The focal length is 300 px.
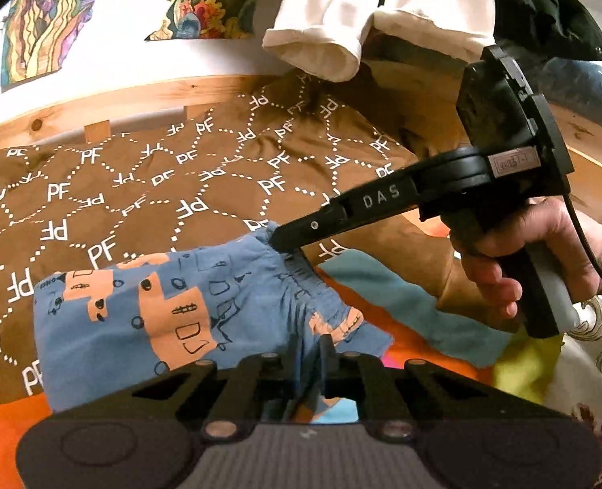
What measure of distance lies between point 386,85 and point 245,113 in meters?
0.327

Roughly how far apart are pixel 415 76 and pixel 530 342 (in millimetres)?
557

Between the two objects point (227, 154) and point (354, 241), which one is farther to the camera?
point (227, 154)

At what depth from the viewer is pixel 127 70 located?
16.49 inches

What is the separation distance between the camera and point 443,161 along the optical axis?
12.8 cm

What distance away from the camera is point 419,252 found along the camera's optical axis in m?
0.295

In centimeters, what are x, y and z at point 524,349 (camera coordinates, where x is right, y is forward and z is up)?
(19.3, 19.4, -8.7)

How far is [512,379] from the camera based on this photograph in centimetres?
17.9

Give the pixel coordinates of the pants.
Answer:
(153, 312)

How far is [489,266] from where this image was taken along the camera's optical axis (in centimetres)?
16.2

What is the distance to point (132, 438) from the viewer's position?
4.8 cm

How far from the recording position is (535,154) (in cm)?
11.5

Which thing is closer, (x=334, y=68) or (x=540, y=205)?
(x=540, y=205)

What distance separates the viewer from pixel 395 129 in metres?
0.501

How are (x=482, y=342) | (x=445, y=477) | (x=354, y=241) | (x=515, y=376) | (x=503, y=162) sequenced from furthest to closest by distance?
(x=354, y=241) → (x=482, y=342) → (x=515, y=376) → (x=503, y=162) → (x=445, y=477)

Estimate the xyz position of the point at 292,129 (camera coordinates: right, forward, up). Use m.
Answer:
(-0.013, 0.430, 0.174)

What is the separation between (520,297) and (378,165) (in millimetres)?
278

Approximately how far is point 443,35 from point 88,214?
0.486 meters

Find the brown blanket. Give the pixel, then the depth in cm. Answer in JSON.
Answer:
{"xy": [145, 183], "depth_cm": 35.7}
